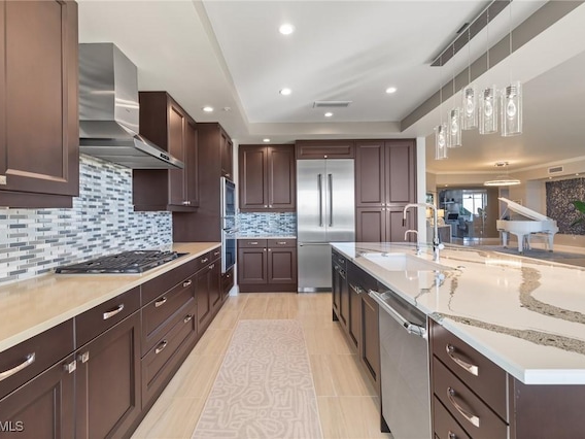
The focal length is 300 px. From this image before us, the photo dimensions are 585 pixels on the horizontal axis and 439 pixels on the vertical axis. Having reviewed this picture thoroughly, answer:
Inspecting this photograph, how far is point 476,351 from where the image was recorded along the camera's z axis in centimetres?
85

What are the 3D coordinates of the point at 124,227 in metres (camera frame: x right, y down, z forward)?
(-1.54, 0.07, 2.64)

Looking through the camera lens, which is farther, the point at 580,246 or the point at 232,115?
the point at 580,246

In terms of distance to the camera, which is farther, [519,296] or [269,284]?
[269,284]

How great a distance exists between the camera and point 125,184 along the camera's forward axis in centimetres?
268

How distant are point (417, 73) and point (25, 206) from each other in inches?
131

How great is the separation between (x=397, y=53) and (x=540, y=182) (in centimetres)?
1029

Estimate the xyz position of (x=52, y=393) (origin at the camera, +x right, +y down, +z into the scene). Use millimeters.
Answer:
(-836, 602, 1000)

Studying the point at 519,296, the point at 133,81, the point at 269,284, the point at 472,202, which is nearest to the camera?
the point at 519,296

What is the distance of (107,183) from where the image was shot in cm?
241

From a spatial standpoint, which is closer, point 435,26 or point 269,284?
point 435,26

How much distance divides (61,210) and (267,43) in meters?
1.98

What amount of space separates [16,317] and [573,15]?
10.7 feet

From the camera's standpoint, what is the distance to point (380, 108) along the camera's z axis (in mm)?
4054

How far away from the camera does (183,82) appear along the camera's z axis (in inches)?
105

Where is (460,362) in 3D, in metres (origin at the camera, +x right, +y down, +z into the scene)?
(0.51, 0.43, 0.92)

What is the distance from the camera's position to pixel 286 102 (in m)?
3.74

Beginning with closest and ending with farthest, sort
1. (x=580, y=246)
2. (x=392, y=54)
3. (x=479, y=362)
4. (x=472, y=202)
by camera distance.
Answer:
(x=479, y=362)
(x=392, y=54)
(x=580, y=246)
(x=472, y=202)

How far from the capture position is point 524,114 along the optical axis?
4.60 meters

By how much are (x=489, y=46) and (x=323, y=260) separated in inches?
130

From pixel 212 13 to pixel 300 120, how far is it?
248 cm

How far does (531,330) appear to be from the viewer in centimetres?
85

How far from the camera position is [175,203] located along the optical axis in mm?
3061
